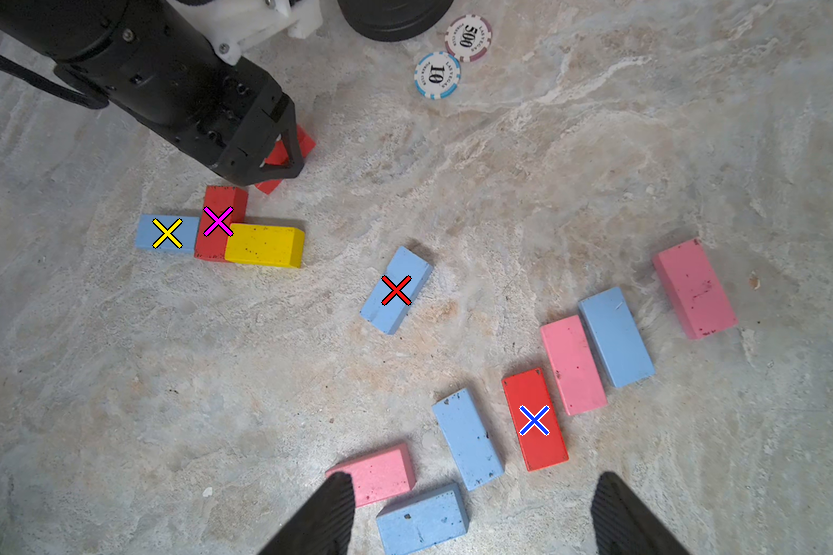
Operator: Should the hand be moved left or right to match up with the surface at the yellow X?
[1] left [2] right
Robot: 1
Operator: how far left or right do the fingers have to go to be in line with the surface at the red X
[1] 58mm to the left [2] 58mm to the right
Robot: 1
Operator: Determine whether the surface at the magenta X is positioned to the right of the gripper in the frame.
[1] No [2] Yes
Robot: 1
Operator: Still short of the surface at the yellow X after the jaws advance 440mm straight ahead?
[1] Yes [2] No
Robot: 2
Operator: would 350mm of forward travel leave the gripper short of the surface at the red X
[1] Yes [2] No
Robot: 2
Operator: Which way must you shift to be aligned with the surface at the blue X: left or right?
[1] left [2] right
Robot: 2
